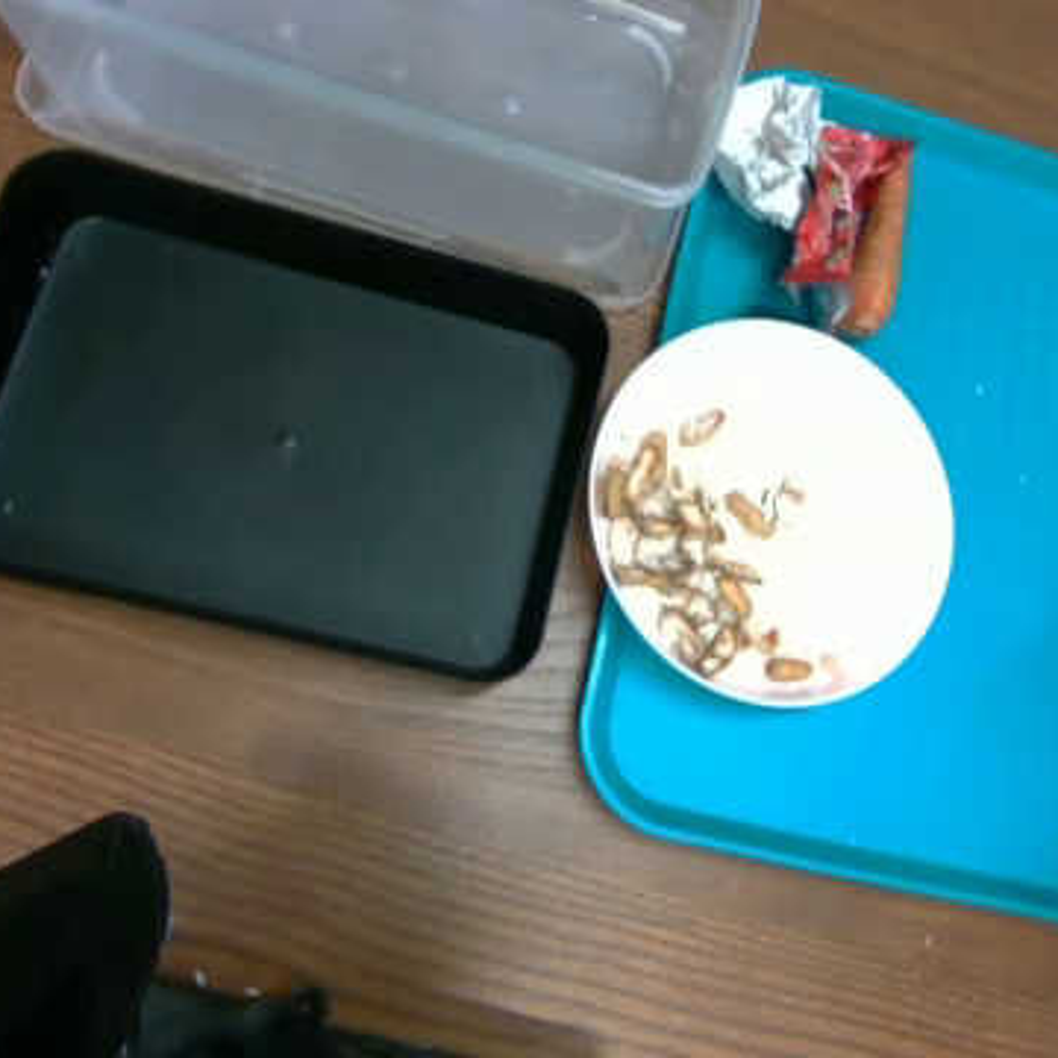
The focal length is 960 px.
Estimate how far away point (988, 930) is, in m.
0.45
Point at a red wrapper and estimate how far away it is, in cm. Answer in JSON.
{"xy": [859, 157], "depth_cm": 50.2}
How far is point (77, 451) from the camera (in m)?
0.42
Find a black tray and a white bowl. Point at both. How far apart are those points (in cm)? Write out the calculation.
Black tray: pixel (251, 412), depth ≈ 44.1 cm
White bowl: pixel (827, 430), depth ≈ 47.6 cm
Gap in the image plane ≈ 27.4 cm
Depth gap = 47.6 - 44.1 = 3.5 cm
Total distance = √(gap in the image plane² + depth gap²) = √(27.4² + 3.5²) = 27.6 cm
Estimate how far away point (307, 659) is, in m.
0.42
